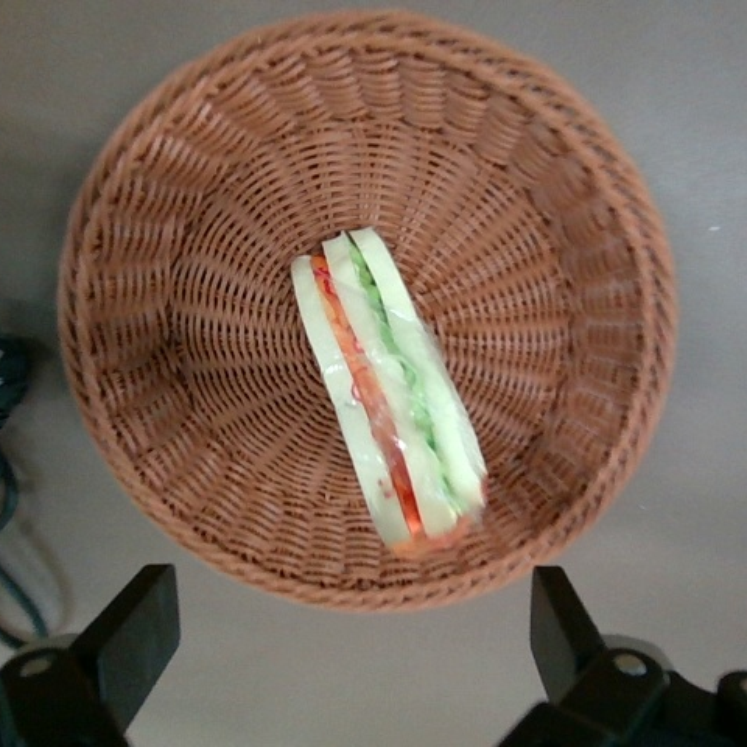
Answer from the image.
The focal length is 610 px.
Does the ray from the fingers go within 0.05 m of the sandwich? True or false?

true

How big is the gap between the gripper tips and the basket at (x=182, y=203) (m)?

0.221 m

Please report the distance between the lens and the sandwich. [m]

0.261 m

